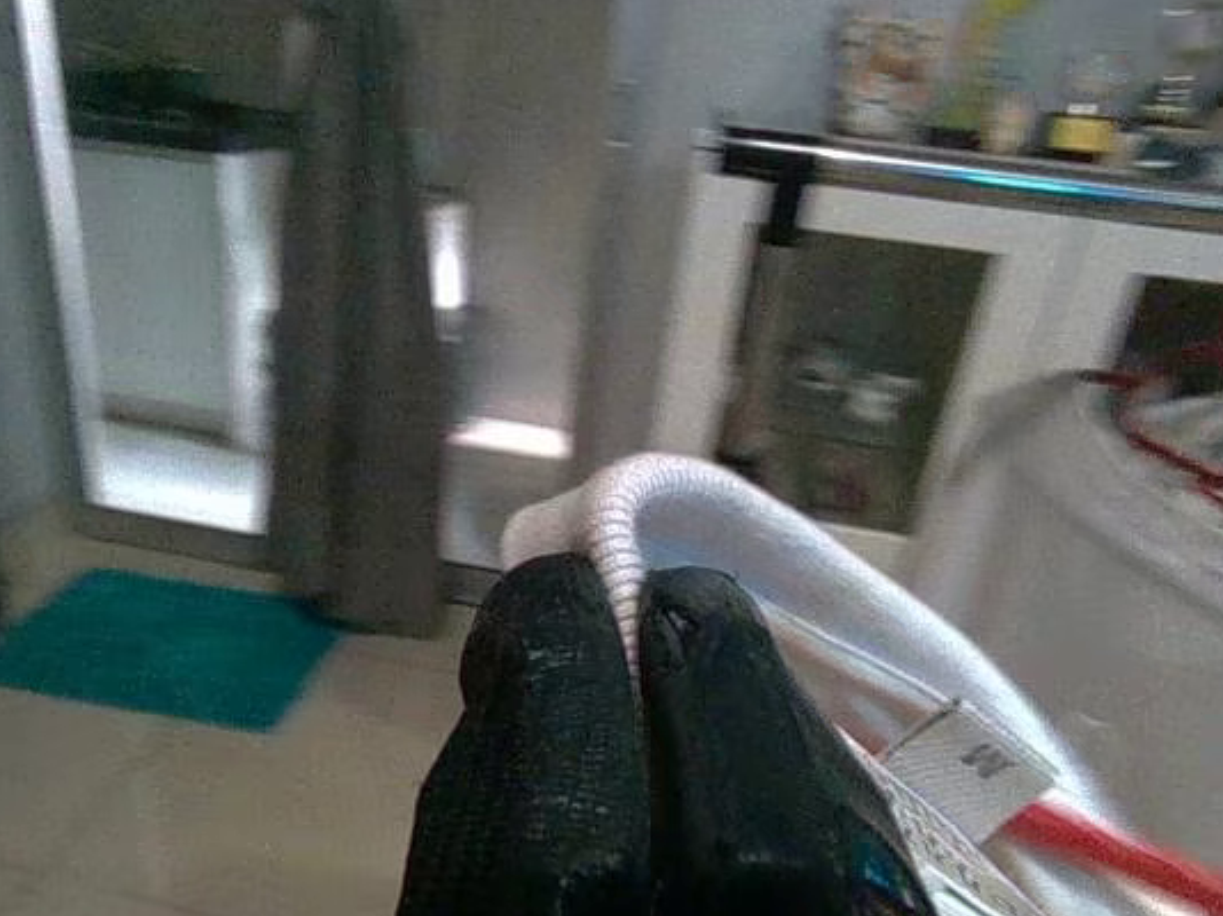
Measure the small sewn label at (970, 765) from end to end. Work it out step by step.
Real size ≈ 1.4 cm
Opposite edges: (936, 807), (1002, 729)
Size in the image = √((1002 - 936)² + (807 - 729)²) = 102 px
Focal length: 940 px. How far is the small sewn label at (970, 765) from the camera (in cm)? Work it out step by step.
Depth = focal length · real size / size in the image = 940 · 1.4 / 102 = 12.9 cm
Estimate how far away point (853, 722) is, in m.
0.132
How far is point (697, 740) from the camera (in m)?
0.067
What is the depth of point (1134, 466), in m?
0.531
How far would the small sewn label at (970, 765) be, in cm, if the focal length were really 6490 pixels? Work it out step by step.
Depth = focal length · real size / size in the image = 6490 · 1.4 / 102 = 89.1 cm
